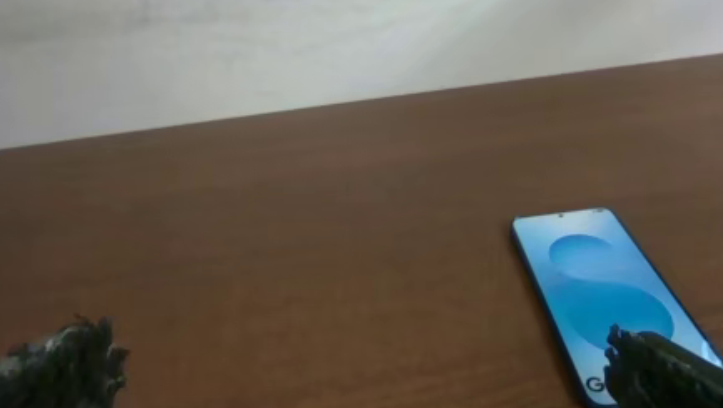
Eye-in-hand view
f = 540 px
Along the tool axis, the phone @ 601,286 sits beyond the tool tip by 19.5 cm.
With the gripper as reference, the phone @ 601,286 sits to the right.
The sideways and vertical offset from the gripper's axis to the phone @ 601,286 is 14.0 cm to the right and 14.2 cm down.
